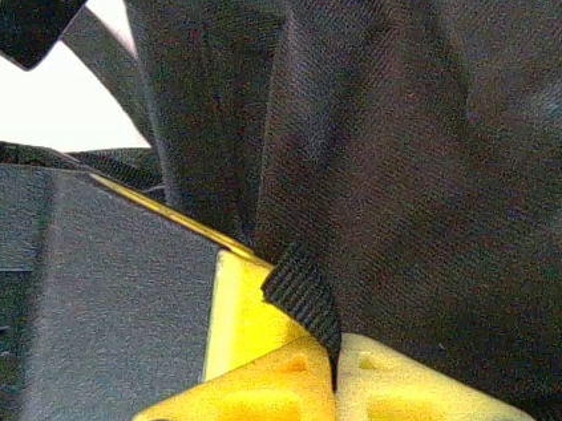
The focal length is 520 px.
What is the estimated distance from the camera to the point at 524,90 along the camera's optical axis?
0.444ft

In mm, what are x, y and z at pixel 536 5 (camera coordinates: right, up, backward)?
(71, 57, -137)

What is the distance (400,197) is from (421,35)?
0.051m

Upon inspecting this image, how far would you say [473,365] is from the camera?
13.7 centimetres

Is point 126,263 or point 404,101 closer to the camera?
point 126,263

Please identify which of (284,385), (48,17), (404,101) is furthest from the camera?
(404,101)

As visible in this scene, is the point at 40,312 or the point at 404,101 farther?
the point at 404,101

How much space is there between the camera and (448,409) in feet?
0.226

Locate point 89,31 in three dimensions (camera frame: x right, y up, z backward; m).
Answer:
(-0.109, 0.103, -0.303)

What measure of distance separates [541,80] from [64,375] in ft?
0.436

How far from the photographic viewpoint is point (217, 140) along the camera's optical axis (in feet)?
0.622

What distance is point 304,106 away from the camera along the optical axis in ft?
0.521

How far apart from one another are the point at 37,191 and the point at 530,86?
122mm

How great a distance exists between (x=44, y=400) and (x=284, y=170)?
0.086 metres

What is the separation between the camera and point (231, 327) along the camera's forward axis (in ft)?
0.352

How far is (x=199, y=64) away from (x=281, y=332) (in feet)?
0.394

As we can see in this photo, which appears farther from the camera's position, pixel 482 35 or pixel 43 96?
pixel 43 96

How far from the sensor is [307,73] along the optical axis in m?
0.160

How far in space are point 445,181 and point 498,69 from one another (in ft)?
0.116

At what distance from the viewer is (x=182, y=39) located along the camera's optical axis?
0.641ft

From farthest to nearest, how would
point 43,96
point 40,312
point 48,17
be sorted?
point 43,96, point 48,17, point 40,312

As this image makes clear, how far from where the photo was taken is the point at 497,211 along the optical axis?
13.4 cm

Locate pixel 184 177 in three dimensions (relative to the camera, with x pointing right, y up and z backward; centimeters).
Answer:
(-3.4, 1.2, -18.8)
